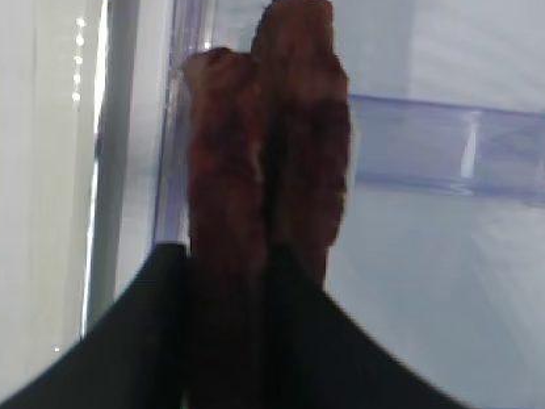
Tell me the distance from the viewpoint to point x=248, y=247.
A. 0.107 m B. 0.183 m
A. 0.107 m
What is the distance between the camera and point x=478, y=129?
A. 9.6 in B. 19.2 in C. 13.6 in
A. 9.6 in
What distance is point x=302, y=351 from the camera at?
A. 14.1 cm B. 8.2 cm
B. 8.2 cm
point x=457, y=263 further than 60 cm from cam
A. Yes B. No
B. No
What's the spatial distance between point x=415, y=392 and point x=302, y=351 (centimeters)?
1.5 cm
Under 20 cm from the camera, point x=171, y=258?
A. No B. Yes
B. Yes
